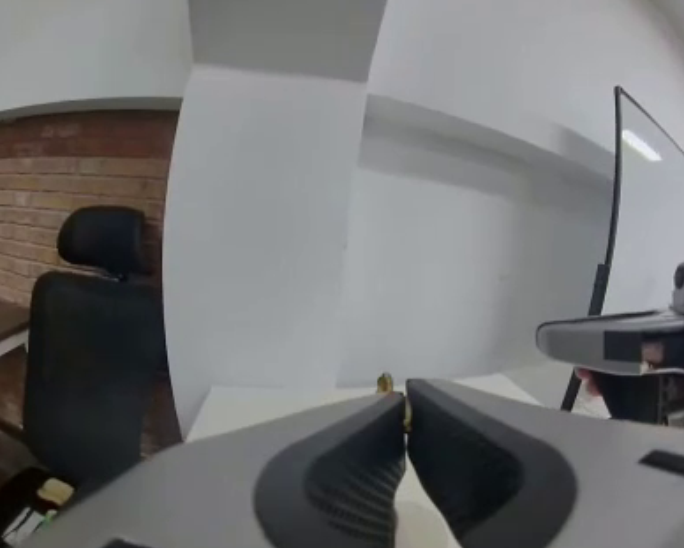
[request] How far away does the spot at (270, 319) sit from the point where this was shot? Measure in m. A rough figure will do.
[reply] About 0.57 m.
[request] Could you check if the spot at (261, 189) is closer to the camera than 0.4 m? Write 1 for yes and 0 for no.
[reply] 0
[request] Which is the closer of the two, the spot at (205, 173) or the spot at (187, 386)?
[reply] The spot at (205, 173) sits closer.
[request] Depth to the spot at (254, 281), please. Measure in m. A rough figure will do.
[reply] Roughly 0.55 m.
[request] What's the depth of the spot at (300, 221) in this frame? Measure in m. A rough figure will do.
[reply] It's roughly 0.54 m from the lens.
